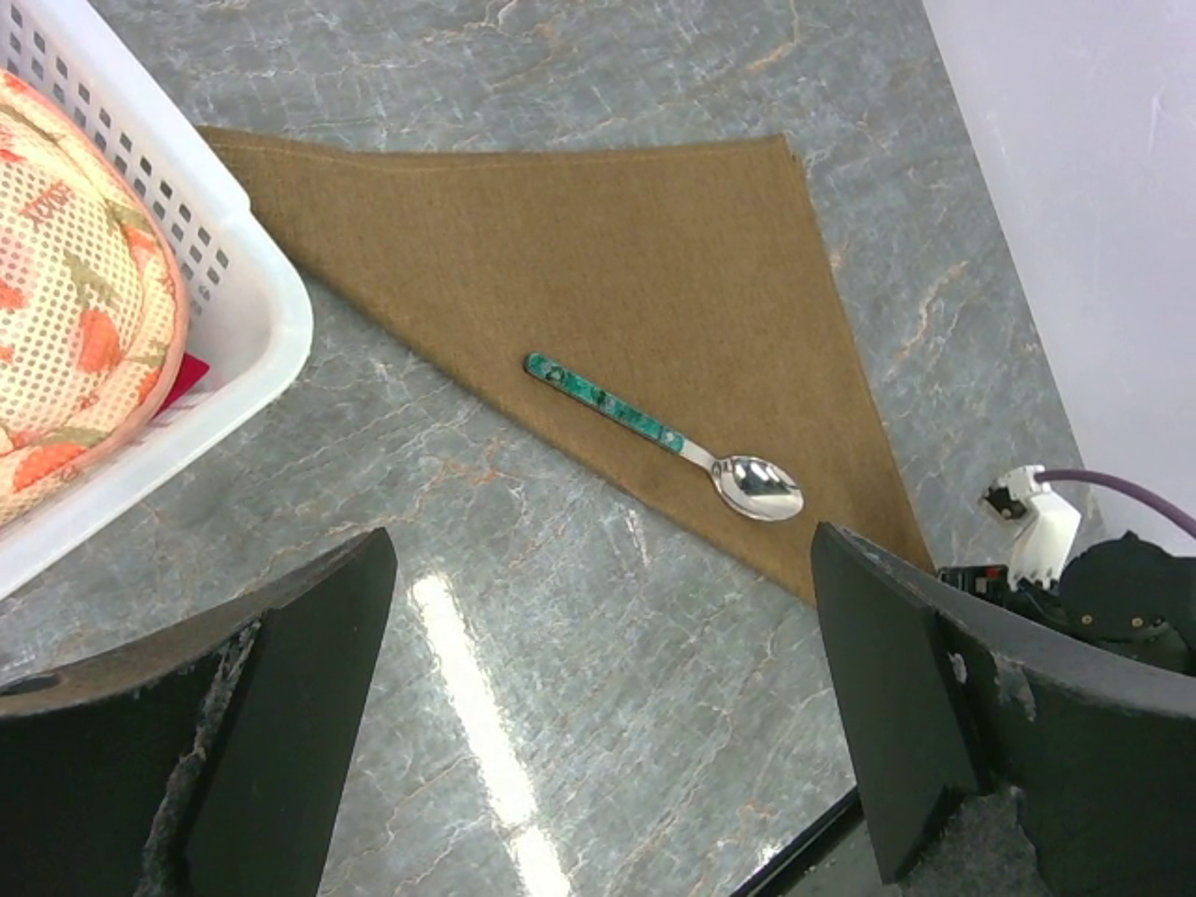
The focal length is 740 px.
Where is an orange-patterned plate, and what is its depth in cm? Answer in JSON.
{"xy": [94, 294], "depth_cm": 26.3}
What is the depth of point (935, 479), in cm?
62.2
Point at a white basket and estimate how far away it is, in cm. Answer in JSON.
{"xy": [251, 309], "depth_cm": 28.3}
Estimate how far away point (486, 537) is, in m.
0.41
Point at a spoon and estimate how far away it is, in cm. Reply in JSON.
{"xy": [750, 484], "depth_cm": 48.9}
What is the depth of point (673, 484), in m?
0.48
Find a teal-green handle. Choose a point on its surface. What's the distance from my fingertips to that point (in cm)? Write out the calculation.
Where the fingertips would meet: at (600, 543), depth ≈ 14.9 cm
Teal-green handle: at (537, 365), depth ≈ 43.4 cm
Ahead = object depth - fingertip depth = 43.4 - 14.9 = 28.5 cm
Right of the fingertips ≈ -4.1 cm
Down from the fingertips ≈ -6.9 cm
Total distance = sqrt(ahead^2 + right^2 + down^2) = sqrt(28.5^2 + (-4.1)^2 + (-6.9)^2) = 29.6 cm
